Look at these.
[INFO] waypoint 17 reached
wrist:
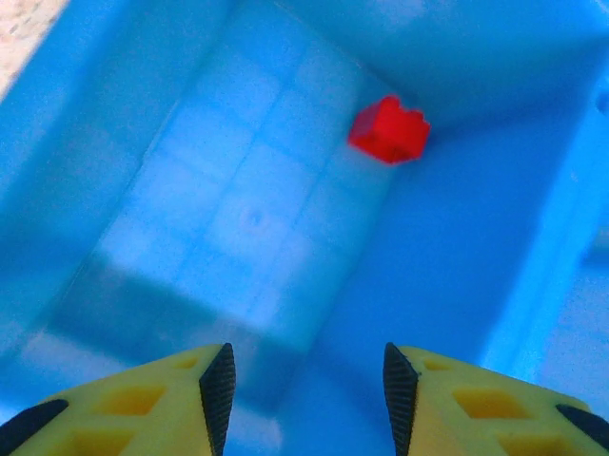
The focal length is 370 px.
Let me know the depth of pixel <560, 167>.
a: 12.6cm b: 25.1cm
a
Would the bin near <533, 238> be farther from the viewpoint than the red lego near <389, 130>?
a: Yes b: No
b
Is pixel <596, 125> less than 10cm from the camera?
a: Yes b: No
b
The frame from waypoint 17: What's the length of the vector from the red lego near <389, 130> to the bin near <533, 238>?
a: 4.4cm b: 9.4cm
b
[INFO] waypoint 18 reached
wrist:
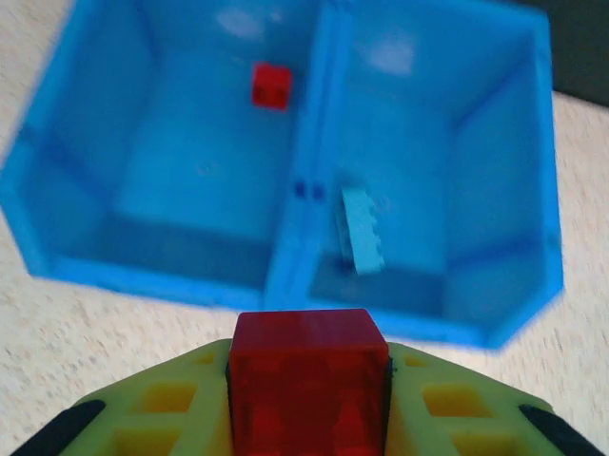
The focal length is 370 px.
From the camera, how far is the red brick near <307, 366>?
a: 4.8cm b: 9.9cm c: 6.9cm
c
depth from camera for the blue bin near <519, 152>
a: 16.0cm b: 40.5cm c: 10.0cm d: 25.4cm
d
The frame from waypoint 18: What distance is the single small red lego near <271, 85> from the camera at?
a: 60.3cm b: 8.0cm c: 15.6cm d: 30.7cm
d
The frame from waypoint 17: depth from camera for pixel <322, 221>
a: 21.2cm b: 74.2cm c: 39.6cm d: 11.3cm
a
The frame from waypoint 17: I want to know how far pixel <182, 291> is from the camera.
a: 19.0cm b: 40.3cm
a
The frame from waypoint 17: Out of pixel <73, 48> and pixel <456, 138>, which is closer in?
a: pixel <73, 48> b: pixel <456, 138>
a
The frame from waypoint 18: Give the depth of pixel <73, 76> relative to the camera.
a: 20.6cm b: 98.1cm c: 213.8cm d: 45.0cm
a
